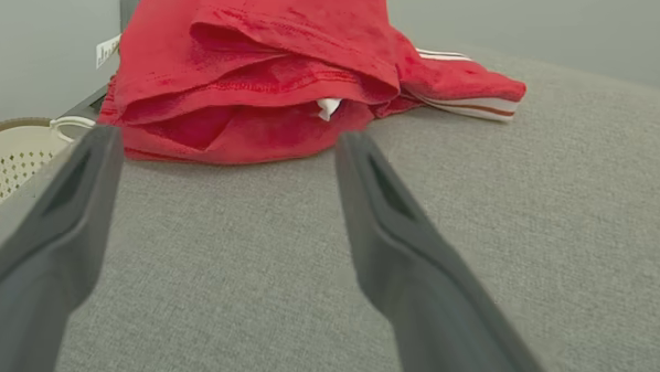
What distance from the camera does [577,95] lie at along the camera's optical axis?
0.487 meters

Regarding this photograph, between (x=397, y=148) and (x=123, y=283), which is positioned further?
(x=397, y=148)

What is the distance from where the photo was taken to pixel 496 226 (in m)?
0.331

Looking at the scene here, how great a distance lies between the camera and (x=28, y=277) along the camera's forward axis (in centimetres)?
6.6

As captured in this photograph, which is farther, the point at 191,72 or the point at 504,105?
the point at 504,105

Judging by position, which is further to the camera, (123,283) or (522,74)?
(522,74)

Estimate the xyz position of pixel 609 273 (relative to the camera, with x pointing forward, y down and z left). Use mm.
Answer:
(319, 43, -142)

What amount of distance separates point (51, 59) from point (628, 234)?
744 mm

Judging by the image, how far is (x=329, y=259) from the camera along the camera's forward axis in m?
0.292

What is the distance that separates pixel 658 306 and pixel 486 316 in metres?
0.274

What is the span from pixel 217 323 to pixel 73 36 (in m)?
0.704

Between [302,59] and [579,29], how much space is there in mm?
709

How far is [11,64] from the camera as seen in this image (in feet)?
2.178

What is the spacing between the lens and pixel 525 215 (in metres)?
0.343

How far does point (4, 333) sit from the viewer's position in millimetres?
60

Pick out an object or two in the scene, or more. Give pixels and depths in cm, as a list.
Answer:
- garment [267,48]: 30.1 cm

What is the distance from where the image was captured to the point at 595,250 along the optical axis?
0.329 meters

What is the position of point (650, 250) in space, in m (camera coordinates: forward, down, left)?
(0.338, 0.033, -0.172)
